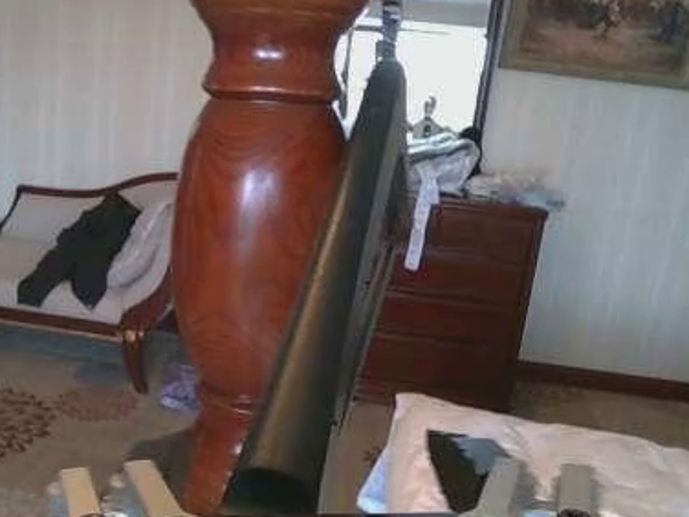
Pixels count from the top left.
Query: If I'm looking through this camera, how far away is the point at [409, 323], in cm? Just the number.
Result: 299.7
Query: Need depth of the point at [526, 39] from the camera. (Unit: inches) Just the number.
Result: 126.2
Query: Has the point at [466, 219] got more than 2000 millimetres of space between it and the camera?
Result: Yes
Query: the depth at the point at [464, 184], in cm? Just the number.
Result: 298.3
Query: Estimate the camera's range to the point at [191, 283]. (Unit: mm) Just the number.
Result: 298
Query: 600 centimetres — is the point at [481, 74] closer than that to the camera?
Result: Yes
